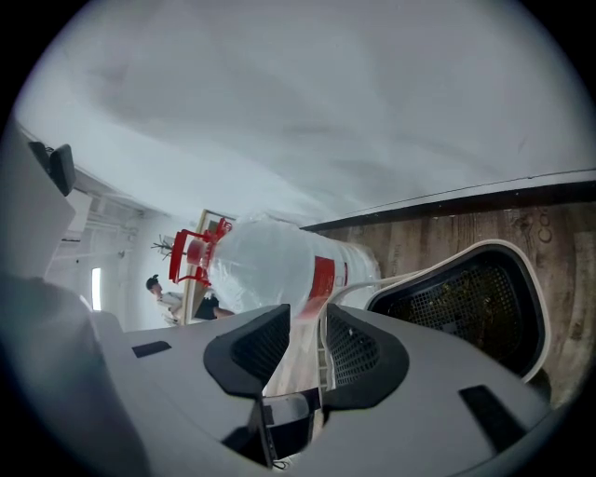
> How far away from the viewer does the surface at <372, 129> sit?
5.8 in.
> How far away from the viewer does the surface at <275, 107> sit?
5.9 in.
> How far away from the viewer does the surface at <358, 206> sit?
15.2 in.
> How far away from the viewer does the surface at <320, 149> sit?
8.4 in.
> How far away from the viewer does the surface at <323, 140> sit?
7.6 in.
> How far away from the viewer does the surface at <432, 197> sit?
9.0 in.
